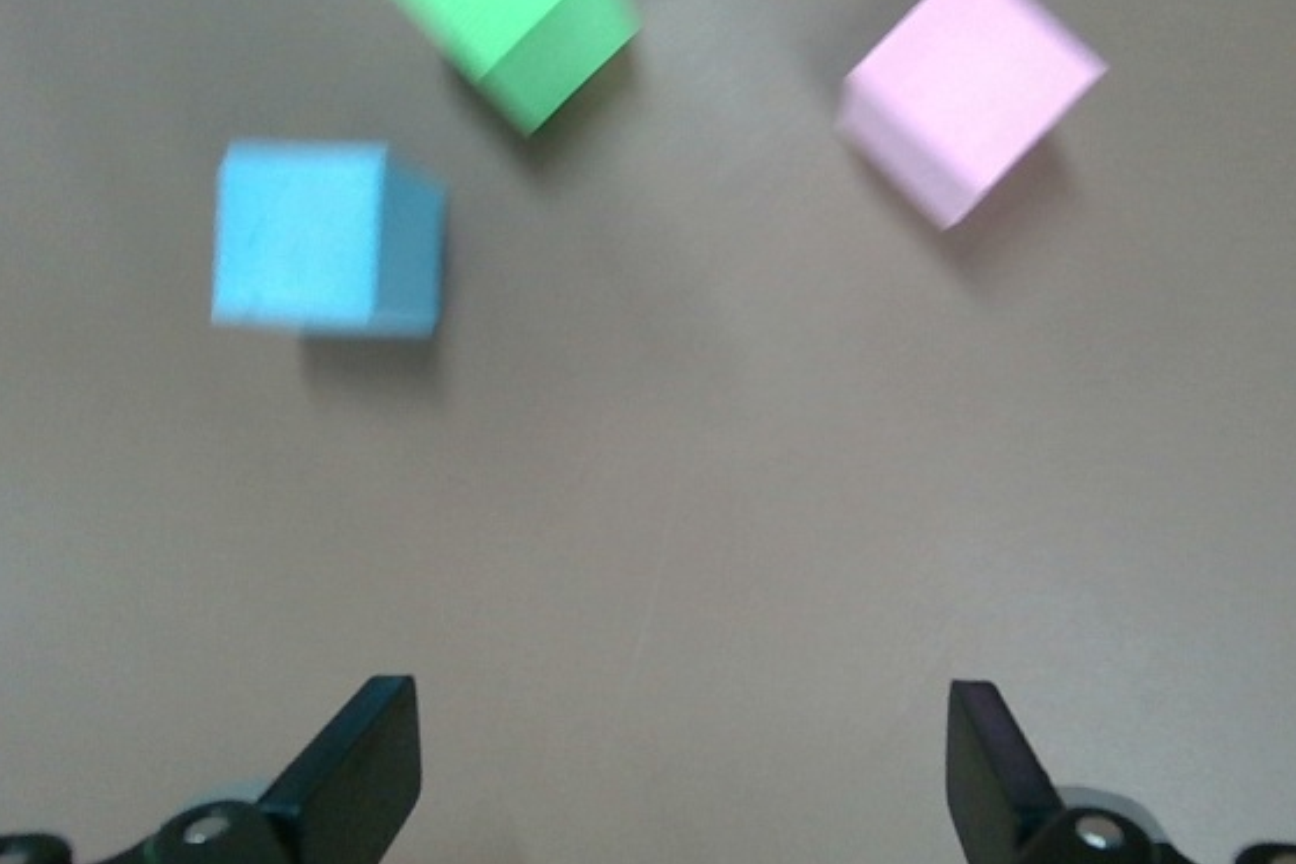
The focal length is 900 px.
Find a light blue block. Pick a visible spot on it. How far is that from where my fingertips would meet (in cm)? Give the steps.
Where the fingertips would meet: at (682, 731), depth ≈ 16.4 cm
Light blue block: at (326, 228), depth ≈ 32.2 cm
Forward = object depth - fingertip depth = 32.2 - 16.4 = 15.8 cm
Right of the fingertips ≈ -13.8 cm
Down from the fingertips ≈ -12.0 cm
Total distance = √(forward² + right² + down²) = √(15.8² + (-13.8)² + (-12.0)²) = 24.2 cm
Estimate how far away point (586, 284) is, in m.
0.377
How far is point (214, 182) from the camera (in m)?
0.389
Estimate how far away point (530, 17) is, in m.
0.319
